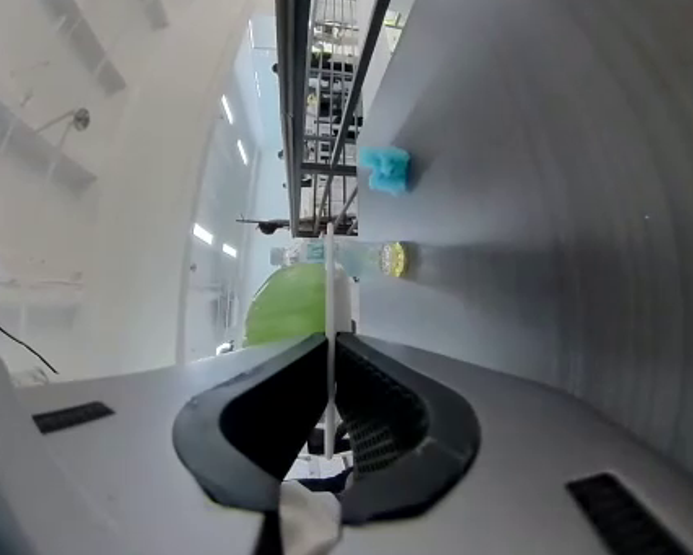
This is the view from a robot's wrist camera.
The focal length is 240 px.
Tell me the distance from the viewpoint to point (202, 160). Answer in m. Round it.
2.5

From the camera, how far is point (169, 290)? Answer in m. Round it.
2.5

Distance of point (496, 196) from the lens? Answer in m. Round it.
0.2

